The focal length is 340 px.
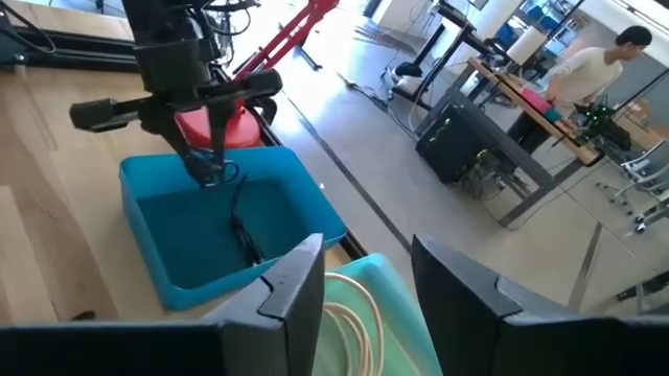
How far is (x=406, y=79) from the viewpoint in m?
3.752

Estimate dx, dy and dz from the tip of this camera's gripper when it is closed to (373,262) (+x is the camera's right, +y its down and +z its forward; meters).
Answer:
(0.036, 0.090, 0.386)

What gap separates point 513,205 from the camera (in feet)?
9.763

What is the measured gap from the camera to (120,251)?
1.281ft

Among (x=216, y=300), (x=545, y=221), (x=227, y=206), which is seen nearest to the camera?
(x=216, y=300)

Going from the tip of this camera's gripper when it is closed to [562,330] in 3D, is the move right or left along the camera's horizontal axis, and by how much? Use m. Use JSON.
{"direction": "right", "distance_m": 0.019}

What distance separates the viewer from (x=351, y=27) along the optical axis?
4543 millimetres

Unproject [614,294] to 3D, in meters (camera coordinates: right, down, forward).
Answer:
(2.353, 0.913, 2.897)

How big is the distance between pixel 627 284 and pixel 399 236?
2595mm

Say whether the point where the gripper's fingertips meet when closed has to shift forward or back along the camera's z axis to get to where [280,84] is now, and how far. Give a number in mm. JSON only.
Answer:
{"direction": "forward", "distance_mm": 227}

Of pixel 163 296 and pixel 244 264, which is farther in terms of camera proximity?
pixel 244 264

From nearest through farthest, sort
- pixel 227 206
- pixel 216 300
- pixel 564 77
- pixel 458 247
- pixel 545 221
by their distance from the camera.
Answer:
pixel 216 300 < pixel 227 206 < pixel 458 247 < pixel 564 77 < pixel 545 221

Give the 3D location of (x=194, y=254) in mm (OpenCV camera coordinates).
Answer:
(-188, 84, 432)

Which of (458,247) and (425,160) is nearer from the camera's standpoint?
(458,247)

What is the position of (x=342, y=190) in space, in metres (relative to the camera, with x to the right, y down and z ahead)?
(0.005, 0.014, 2.146)

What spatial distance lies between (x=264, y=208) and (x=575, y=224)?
403.3 cm

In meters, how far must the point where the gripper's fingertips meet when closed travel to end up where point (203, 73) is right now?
0.269

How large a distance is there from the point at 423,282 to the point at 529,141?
10.802 ft

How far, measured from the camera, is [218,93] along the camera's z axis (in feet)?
1.073

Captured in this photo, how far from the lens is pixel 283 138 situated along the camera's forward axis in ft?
7.317

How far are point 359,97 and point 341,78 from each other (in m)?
0.291

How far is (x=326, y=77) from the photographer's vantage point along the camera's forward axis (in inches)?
128.00

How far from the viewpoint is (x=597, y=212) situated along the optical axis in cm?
413.4

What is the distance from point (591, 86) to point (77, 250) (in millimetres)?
3317

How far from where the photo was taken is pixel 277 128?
2.268 meters

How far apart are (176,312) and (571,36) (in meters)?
4.215

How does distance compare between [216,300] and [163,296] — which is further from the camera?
[216,300]
